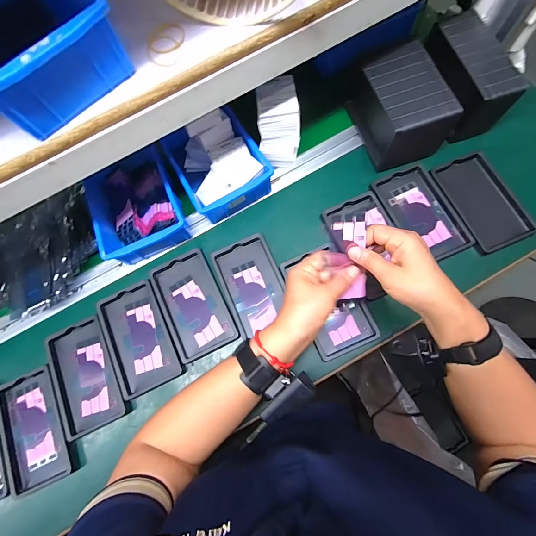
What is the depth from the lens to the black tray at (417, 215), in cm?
46.2
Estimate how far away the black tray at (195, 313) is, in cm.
44.8
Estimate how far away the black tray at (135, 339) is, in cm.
44.3
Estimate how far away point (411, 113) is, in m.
0.41
